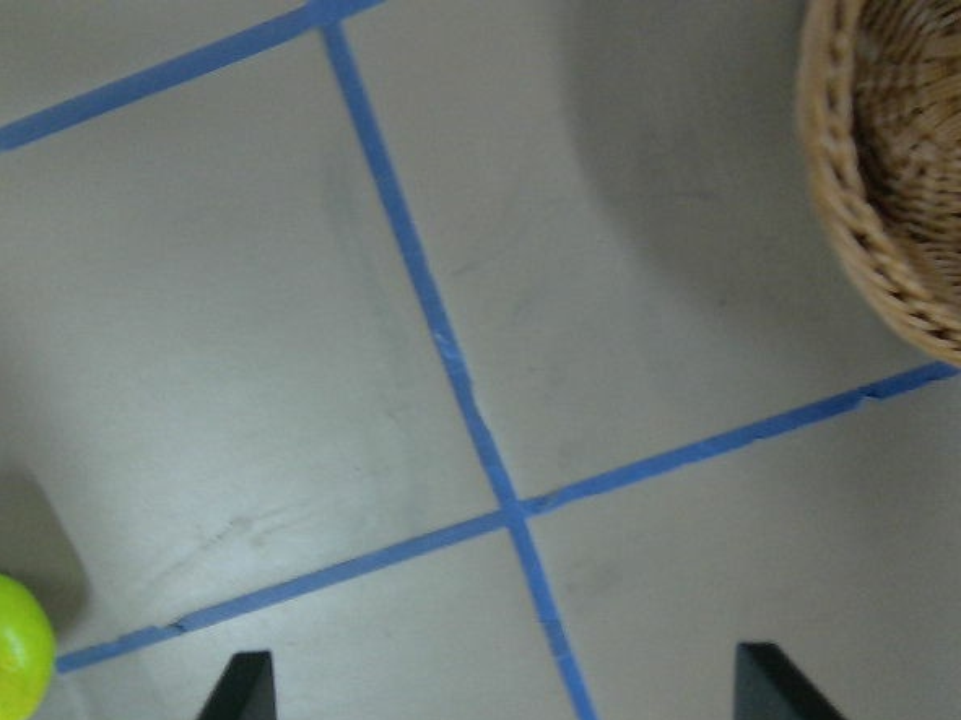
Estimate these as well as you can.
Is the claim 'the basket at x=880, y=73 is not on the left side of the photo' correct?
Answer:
Yes
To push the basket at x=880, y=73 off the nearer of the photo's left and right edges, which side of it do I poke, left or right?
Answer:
Left
